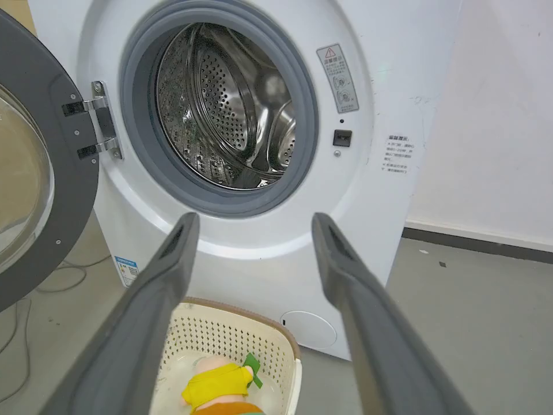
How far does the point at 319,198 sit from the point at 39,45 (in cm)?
45.9

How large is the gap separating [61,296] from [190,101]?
67.0cm

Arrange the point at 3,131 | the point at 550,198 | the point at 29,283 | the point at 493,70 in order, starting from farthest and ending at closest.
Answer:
the point at 550,198 → the point at 493,70 → the point at 29,283 → the point at 3,131

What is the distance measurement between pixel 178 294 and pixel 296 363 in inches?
16.93

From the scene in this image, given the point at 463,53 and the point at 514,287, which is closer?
the point at 463,53

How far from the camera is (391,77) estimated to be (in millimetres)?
318

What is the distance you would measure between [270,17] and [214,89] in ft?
1.630

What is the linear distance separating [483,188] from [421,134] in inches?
25.33

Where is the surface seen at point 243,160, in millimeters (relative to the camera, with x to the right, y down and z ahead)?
(-106, -147, 878)

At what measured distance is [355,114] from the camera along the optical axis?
0.365 m

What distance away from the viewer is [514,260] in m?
0.904

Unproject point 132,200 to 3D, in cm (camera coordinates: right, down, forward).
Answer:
(-29.6, -1.3, 55.3)

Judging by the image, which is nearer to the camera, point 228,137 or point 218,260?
point 218,260

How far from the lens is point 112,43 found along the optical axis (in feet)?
1.341

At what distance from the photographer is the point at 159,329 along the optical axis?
6.9 centimetres

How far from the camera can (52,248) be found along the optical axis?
435 millimetres

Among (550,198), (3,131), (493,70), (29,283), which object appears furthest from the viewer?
(550,198)

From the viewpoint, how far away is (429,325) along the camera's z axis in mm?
703

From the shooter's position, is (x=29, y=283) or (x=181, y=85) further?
(x=181, y=85)

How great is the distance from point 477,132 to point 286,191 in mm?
623

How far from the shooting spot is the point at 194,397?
47.6cm

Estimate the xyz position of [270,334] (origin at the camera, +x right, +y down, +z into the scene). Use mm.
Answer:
(-12, 236, 525)

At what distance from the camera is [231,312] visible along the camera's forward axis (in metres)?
0.543
